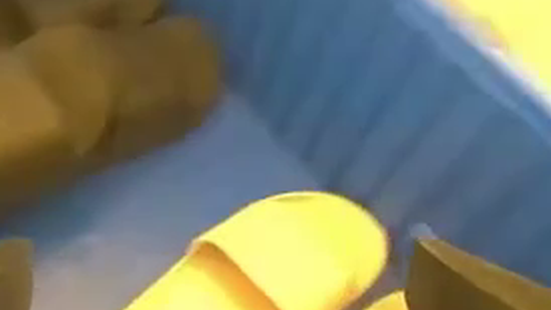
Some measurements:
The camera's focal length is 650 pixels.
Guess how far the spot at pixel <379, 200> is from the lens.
503 mm
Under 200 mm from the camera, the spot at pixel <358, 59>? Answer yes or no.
no
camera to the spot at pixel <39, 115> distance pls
405 mm
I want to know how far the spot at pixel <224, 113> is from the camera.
565 mm
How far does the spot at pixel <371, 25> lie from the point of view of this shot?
432 mm
